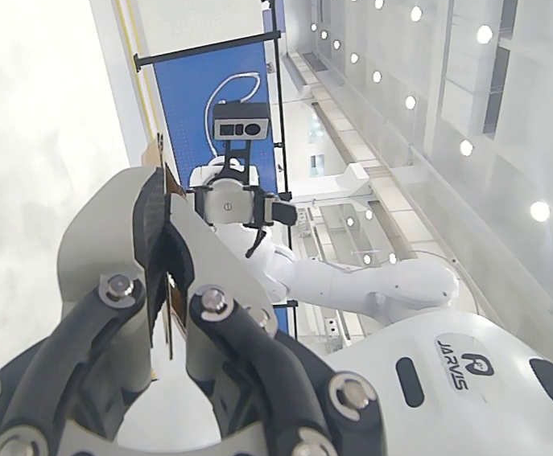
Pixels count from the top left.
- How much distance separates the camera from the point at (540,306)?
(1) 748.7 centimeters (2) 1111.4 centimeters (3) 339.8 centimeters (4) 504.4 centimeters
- 4
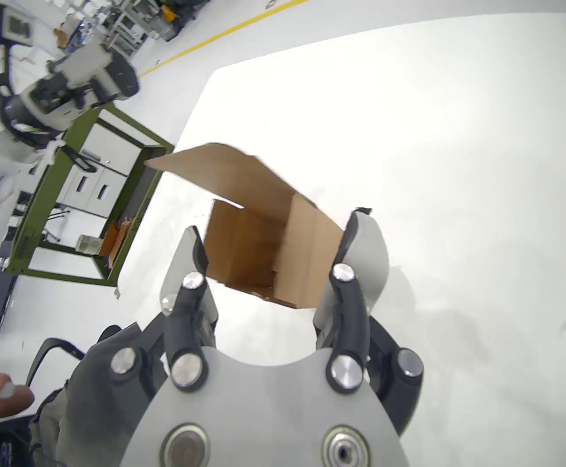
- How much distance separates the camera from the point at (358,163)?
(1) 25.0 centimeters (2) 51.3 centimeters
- 1
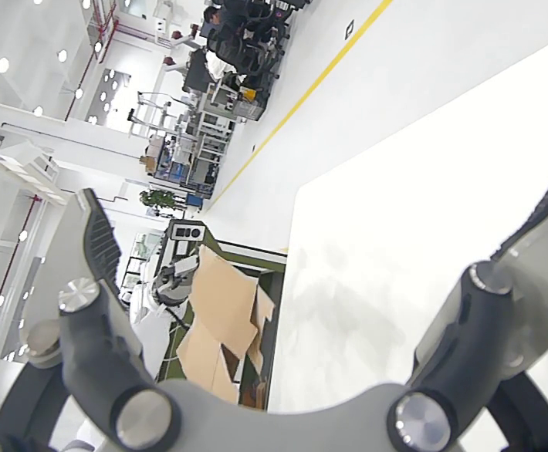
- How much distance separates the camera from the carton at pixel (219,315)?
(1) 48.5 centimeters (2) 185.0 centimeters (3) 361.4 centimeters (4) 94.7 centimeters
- 1
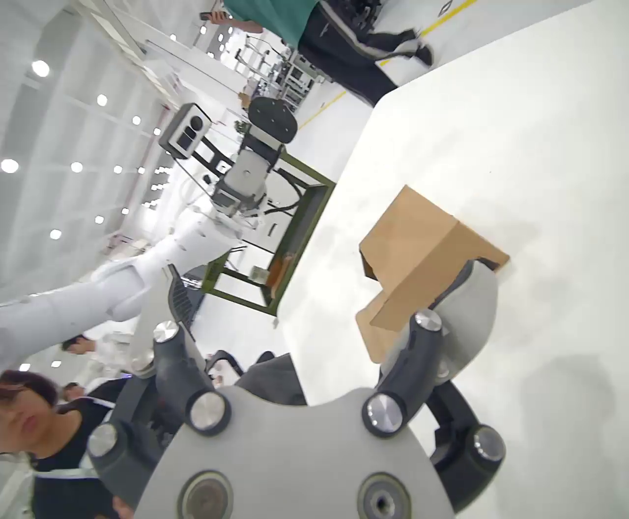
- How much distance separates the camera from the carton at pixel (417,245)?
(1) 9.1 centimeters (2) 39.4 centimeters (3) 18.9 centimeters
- 3
